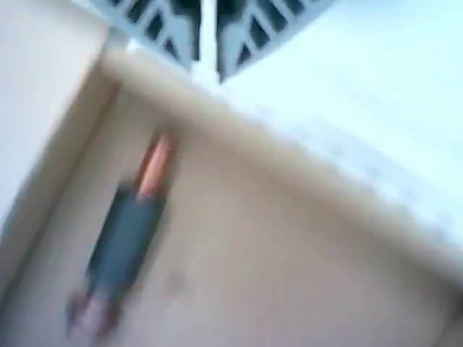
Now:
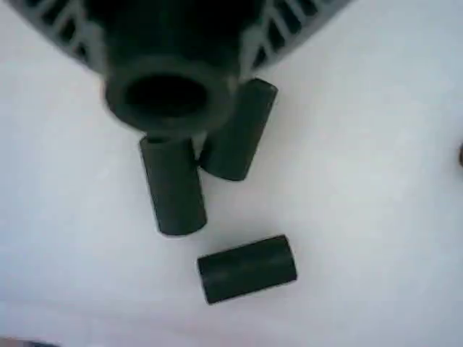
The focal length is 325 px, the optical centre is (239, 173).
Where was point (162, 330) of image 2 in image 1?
out of view
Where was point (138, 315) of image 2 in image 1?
out of view
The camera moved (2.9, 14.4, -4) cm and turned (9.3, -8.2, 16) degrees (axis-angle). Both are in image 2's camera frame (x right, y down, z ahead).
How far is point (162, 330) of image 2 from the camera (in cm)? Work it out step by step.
Match in image 1: out of view, so can't triangulate
Estimated depth ≈ 22.8 cm
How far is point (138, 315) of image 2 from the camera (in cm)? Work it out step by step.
Match in image 1: out of view, so can't triangulate
Estimated depth ≈ 23.4 cm
